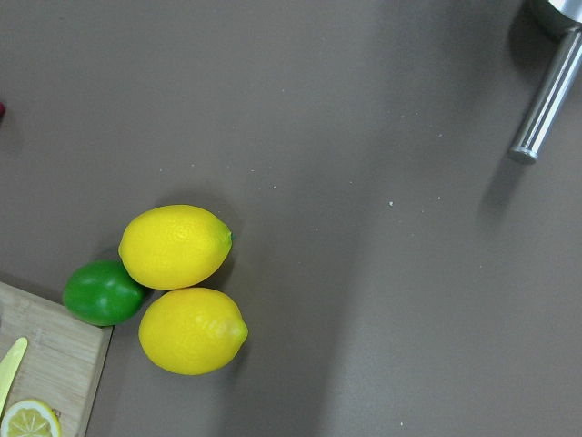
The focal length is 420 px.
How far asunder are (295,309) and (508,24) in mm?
285

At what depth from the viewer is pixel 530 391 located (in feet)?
1.045

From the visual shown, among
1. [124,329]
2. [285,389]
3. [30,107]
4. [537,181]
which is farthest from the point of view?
[30,107]

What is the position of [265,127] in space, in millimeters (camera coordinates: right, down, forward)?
(-23, -78, 364)

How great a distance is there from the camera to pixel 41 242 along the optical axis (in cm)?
40.3

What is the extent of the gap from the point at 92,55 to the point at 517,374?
1.508ft

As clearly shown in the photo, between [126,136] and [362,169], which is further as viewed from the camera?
[126,136]

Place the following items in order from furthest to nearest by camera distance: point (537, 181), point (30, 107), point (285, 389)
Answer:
point (30, 107) → point (285, 389) → point (537, 181)

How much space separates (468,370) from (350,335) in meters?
0.094

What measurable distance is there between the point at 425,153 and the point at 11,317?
397 mm

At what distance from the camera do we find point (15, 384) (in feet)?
1.256

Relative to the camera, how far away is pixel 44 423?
37.5 cm

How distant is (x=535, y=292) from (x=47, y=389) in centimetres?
42.1

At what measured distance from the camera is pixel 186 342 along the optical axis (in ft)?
0.995

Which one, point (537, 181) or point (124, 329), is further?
point (124, 329)

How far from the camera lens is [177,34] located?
1.253ft

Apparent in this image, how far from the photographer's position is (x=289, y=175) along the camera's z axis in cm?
35.9

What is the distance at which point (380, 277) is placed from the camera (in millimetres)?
342

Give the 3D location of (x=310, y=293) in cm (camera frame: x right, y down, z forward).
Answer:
(1.5, 6.4, 35.3)

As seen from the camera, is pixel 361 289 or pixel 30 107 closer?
pixel 361 289

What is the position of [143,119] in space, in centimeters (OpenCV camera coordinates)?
(-13.7, -8.9, 38.6)

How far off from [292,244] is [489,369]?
0.597ft

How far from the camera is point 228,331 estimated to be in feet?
1.025
